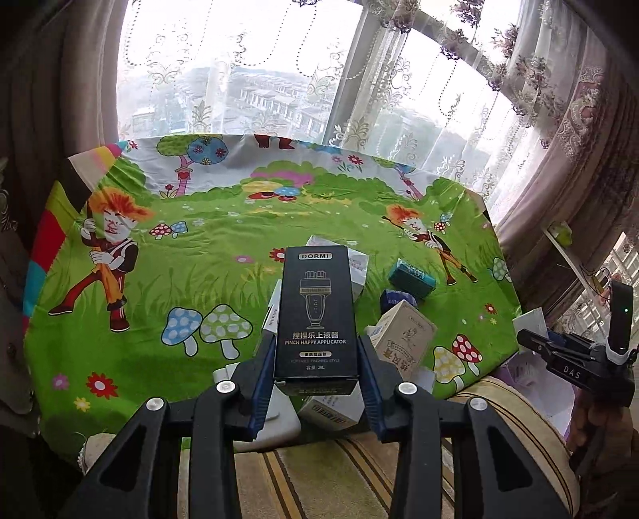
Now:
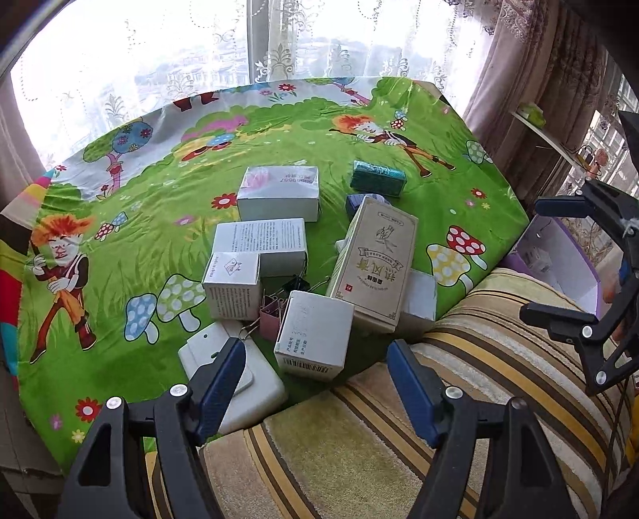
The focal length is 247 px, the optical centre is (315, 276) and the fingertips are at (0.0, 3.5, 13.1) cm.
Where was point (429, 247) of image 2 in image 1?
[437, 348]
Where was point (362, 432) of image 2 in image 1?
[356, 476]
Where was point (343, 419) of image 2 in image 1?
[343, 464]
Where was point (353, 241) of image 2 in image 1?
[385, 334]
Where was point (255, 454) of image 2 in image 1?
[267, 474]
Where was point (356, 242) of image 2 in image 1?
[387, 335]
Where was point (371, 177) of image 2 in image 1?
[408, 278]
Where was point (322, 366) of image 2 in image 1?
[340, 417]
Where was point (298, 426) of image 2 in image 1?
[306, 461]
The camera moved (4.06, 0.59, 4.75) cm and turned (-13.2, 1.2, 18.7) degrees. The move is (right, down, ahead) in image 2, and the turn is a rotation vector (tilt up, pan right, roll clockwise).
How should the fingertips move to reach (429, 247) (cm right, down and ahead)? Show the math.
Match in image 1: (437, 348)
Lens distortion: too large to triangulate
Depth ≈ 26.2 cm
Right of the camera ≈ 13.3 cm
Down from the camera ≈ -3.3 cm
From the fingertips = (right, down, depth) − fingertips = (13.3, -3.3, 26.2) − (0.0, 3.5, 13.1) = (13.3, -6.8, 13.1) cm
If I closed now, would that point be between the fingertips? no
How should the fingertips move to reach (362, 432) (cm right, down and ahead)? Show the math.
Match in image 1: (356, 476)
Lens distortion: too large to triangulate
Depth ≈ 11.8 cm
Right of the camera ≈ 2.7 cm
Down from the camera ≈ 8.9 cm
From the fingertips = (right, down, depth) − fingertips = (2.7, 8.9, 11.8) − (0.0, 3.5, 13.1) = (2.7, 5.4, -1.3) cm
If I closed now, would that point be between the fingertips? no
